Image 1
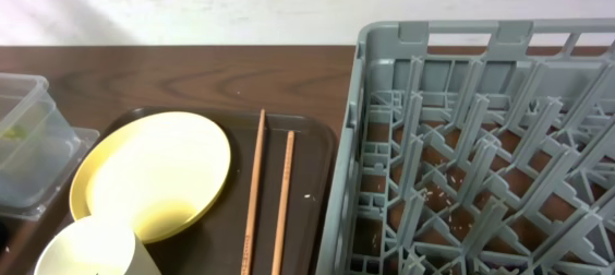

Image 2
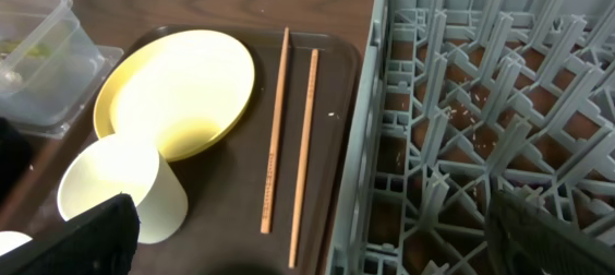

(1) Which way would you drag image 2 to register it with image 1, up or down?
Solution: Down.
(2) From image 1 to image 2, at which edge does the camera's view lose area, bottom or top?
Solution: Top.
